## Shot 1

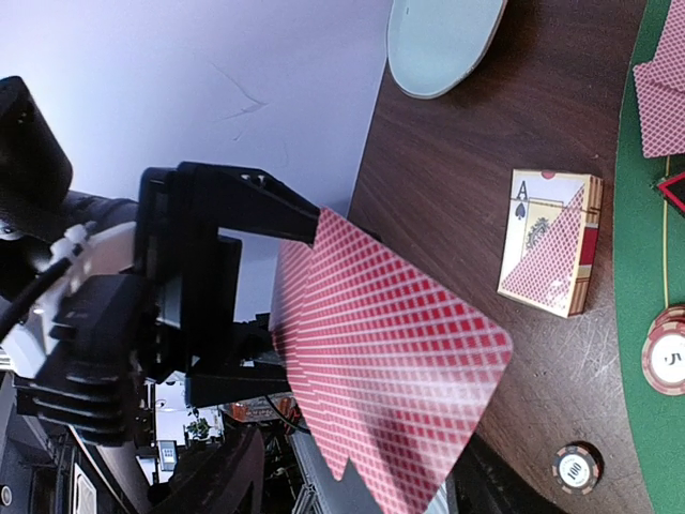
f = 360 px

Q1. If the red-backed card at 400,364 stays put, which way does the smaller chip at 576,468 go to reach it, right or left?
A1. Left.

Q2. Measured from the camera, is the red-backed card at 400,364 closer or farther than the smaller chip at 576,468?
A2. Closer.

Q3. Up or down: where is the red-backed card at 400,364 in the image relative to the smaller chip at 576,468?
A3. Up.

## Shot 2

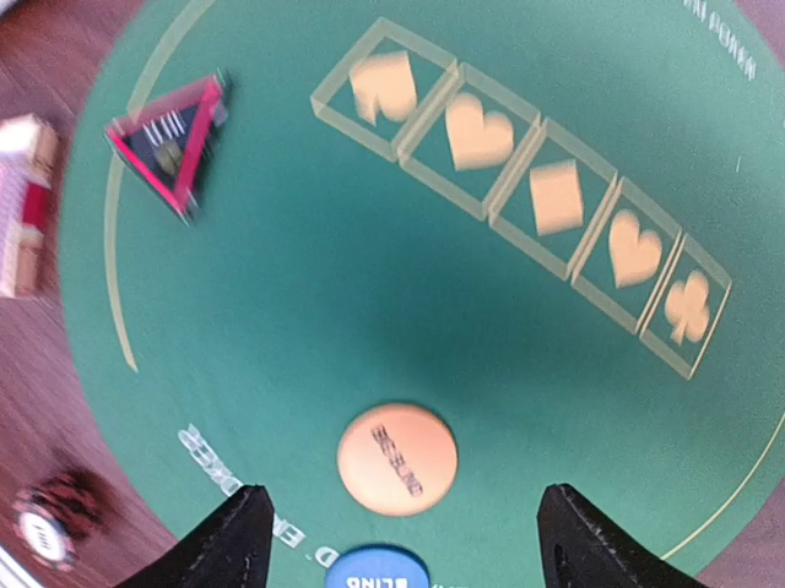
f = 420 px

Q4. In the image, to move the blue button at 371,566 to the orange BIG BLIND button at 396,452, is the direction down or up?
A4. Up.

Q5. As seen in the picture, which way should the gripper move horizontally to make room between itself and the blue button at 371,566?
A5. Right.

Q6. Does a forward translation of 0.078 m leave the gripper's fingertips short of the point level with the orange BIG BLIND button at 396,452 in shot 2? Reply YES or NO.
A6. NO.

